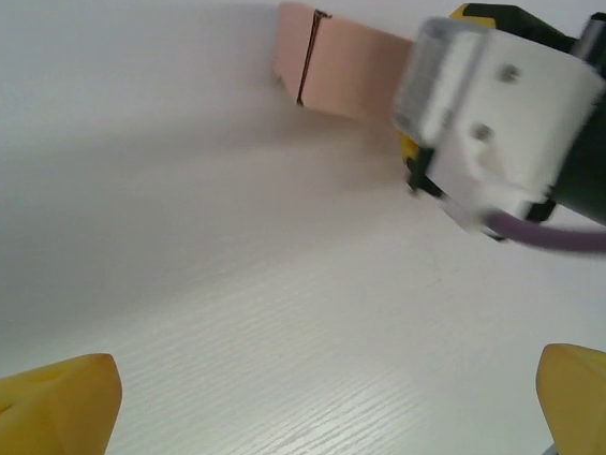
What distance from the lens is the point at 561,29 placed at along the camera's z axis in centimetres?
49.0

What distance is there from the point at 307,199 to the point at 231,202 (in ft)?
0.17

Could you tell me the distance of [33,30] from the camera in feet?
0.73

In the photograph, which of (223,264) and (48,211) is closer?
(48,211)

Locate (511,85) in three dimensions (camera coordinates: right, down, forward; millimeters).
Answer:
(78, -53, 154)

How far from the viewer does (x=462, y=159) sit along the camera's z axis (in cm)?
16.2

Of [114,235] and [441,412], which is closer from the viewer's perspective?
[114,235]

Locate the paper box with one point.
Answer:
(342, 67)

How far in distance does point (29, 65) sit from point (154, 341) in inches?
6.20

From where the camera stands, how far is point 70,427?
8.0 cm

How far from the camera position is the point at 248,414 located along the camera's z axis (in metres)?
0.23

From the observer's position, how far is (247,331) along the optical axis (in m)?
0.24

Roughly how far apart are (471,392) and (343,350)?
110 millimetres

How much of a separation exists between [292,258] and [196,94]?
11.6cm

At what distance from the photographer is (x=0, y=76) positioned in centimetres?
21.1

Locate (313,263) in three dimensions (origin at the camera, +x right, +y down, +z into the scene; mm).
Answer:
(7, 23, 267)

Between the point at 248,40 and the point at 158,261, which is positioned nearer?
the point at 158,261

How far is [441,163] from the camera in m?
0.17
